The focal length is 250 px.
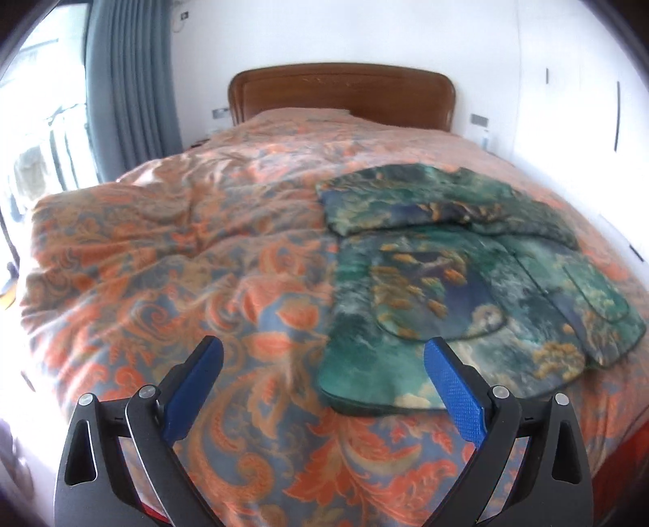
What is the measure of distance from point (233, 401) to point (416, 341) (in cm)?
18.6

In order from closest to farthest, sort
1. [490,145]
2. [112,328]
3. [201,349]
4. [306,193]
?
[201,349]
[112,328]
[306,193]
[490,145]

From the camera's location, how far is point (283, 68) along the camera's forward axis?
1522 mm

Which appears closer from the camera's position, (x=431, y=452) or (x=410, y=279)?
(x=431, y=452)

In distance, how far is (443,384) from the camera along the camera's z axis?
0.278 feet

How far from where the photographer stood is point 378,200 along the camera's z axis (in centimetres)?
42.6

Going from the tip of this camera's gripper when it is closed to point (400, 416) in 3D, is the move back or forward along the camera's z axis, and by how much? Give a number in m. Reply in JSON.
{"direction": "forward", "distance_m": 0.047}

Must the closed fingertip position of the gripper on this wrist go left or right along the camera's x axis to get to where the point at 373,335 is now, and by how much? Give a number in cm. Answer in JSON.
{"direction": "right", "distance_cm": 5.0}

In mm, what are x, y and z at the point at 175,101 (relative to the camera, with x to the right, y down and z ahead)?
(-1474, -1693, 1751)

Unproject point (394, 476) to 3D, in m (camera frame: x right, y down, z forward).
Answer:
(0.059, 0.170, 0.144)

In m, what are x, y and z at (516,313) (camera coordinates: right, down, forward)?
(0.240, 0.054, 0.234)

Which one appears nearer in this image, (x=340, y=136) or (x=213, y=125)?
(x=340, y=136)

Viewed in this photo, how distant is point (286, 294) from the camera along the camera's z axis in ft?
0.998

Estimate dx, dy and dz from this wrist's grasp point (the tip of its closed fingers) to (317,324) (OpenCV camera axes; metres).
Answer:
(-0.005, 0.025, 0.137)

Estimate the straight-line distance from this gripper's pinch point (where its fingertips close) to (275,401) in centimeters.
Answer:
11.8

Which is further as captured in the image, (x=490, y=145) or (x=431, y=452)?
(x=490, y=145)

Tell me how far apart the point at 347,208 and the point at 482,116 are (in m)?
2.237

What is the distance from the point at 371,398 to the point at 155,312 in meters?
0.269

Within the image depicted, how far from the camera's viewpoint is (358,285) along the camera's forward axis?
0.293 m

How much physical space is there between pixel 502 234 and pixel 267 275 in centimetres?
42.0

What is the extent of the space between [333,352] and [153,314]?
0.227m

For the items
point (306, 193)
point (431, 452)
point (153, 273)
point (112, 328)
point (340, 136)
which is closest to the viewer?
point (431, 452)

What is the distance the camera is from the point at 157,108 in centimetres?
158.4

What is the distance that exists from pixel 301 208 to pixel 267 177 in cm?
21.6

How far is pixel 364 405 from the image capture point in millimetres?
180

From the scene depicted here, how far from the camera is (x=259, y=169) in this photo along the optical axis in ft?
2.118

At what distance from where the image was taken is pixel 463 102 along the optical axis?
1.556 m
